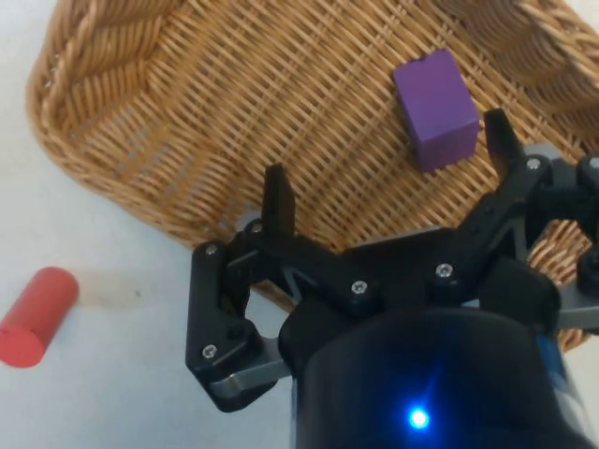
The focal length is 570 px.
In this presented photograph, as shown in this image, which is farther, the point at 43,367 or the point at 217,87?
the point at 43,367

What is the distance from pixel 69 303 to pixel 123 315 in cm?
3.6

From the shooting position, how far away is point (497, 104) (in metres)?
0.293

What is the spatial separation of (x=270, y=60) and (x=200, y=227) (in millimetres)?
90

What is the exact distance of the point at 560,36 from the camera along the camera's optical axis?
0.232 meters

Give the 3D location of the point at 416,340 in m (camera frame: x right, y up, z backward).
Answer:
(0.023, -0.021, -0.113)

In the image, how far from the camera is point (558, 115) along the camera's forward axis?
294 mm

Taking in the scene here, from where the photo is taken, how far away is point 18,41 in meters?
0.287

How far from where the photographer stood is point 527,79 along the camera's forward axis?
0.919ft

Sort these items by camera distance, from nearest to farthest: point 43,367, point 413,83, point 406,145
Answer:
point 413,83, point 406,145, point 43,367

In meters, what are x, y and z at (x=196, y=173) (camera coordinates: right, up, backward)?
(-0.054, 0.031, -0.291)

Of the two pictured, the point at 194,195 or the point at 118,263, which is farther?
the point at 118,263

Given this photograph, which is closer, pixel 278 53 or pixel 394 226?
pixel 278 53

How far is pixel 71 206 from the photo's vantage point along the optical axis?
0.330 metres

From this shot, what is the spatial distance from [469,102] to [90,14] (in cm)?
16.7

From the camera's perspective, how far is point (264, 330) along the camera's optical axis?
1.225ft

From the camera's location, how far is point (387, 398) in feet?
0.344

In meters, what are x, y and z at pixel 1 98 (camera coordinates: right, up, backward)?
(-0.157, 0.071, -0.301)

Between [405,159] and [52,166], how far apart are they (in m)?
0.194

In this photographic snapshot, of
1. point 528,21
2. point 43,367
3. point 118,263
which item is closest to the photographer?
point 528,21

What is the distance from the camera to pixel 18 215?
33.3 cm

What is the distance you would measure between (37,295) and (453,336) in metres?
0.278

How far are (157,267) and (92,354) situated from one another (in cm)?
8.5
